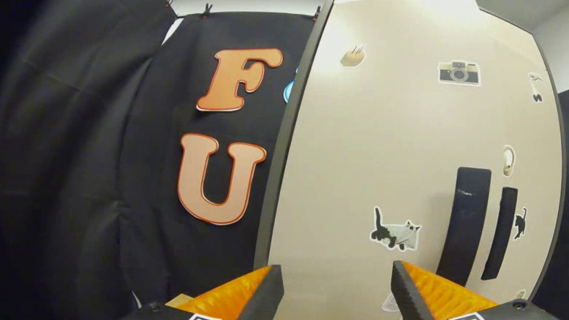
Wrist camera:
From where the picture was taken, the spot at (185, 134) is about 82.5cm away.
Given the spot at (319, 32) and the spot at (258, 278), the farther one from the lens is the spot at (319, 32).
The segment joining the spot at (246, 42) and the spot at (262, 279) has a length of 99.8cm.
The spot at (246, 42) is at a depth of 87.4cm.
The spot at (164, 258) is at a depth of 80.7cm.
